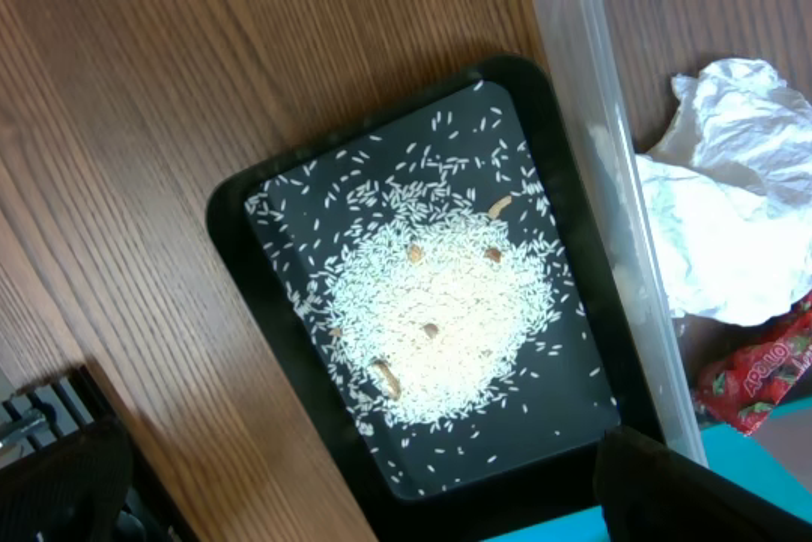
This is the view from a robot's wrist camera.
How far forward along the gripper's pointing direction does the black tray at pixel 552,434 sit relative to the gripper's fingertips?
7.1in

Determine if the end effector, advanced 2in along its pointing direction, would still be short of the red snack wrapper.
yes

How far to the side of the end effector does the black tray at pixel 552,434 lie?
5.0in right

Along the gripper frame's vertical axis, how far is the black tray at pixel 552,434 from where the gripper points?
6.8in down

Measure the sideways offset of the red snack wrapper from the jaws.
8.4in right

